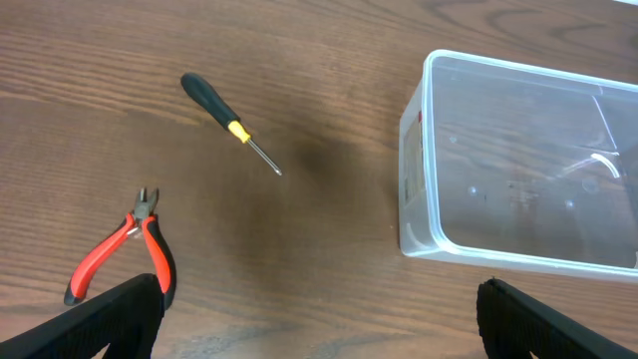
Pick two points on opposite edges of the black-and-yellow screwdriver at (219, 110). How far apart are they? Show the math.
Real size ~ 15.1 cm
Edge pixels: (184, 74), (281, 172)
Size in pixels = sqrt((281 - 184)**2 + (172 - 74)**2) = 138 px
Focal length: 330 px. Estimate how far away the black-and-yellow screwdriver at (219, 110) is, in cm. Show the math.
Depth = focal length * real size / size in pixels = 330 * 15.1 / 138 = 36.1 cm
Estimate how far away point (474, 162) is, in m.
0.37
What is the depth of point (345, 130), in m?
0.36
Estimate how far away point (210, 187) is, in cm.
31.6
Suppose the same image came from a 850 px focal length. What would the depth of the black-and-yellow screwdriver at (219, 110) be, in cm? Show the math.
Depth = focal length * real size / size in pixels = 850 * 15.1 / 138 = 93.0 cm
